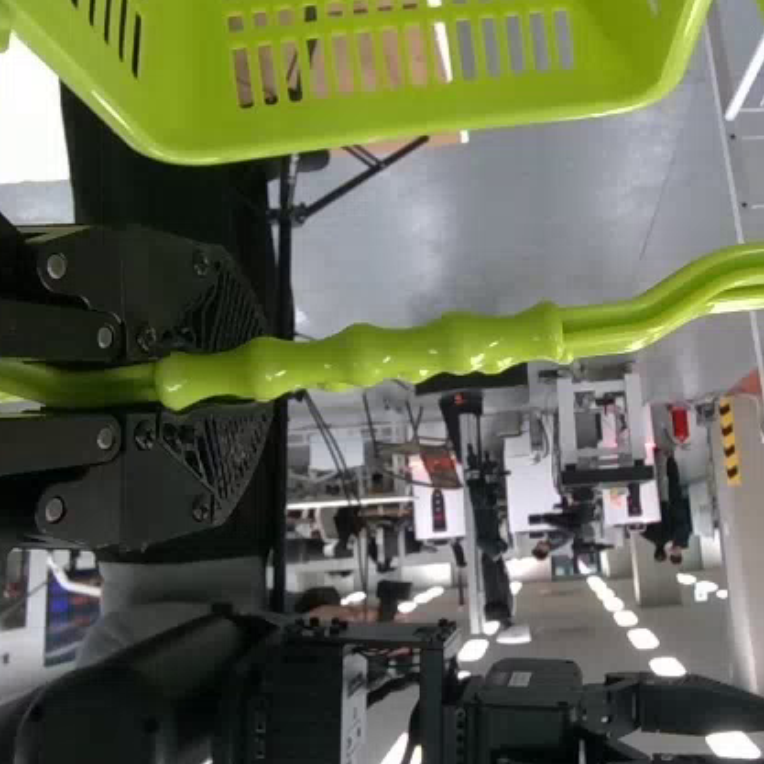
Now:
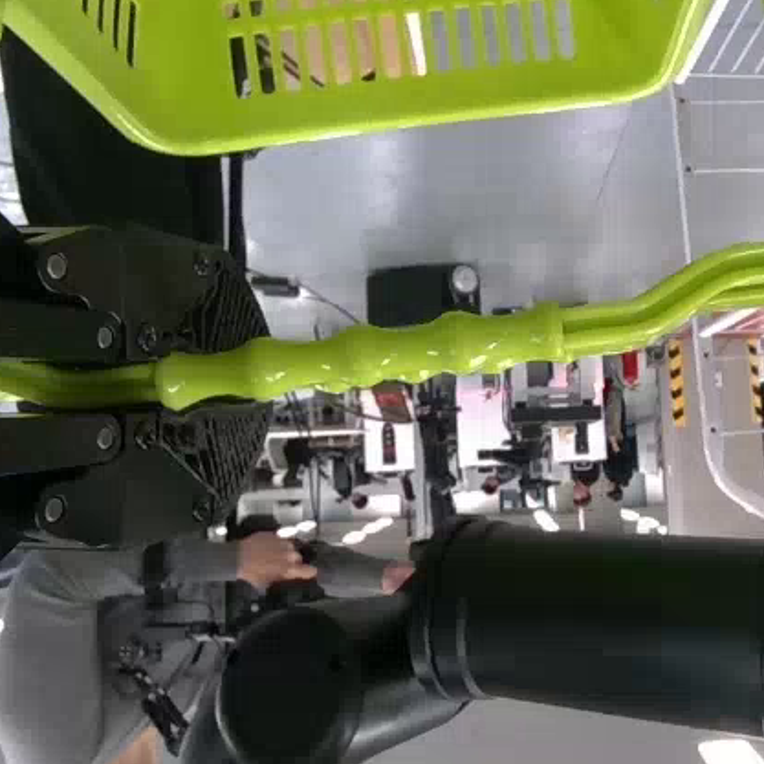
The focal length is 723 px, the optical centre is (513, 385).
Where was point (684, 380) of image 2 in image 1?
[736, 437]
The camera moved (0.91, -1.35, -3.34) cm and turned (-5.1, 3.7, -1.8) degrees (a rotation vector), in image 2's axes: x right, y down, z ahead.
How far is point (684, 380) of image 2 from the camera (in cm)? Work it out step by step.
Same point in image 1: (736, 437)
Lens distortion: small
Without the rotation = (736, 437) rotated by (5.1, -3.7, 1.8) degrees = (685, 378)
Shift in y = 378 - 380 = -2 px, too small to triangulate
Estimated depth ~ 584.5 cm
